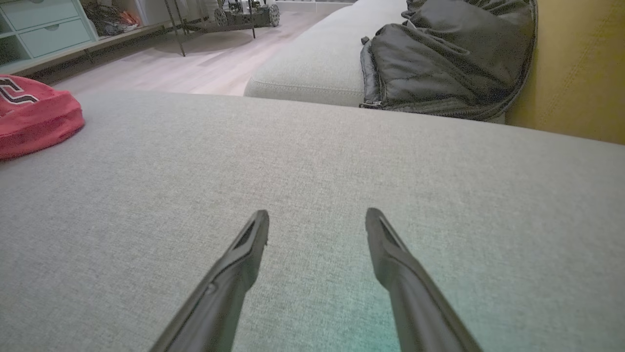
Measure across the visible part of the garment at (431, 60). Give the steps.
Real span ~ 28.6 cm
Edge pixels: (361, 60), (531, 60)
Span in the image = 531 - 361 = 170 px
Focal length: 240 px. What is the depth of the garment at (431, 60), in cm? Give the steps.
Depth = focal length * real span / span in the image = 240 * 28.6 / 170 = 40.4 cm
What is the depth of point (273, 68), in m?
0.542
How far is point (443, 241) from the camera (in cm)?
15.9
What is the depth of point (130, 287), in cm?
14.4
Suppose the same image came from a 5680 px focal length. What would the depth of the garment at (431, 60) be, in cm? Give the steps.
Depth = focal length * real span / span in the image = 5680 * 28.6 / 170 = 955.6 cm
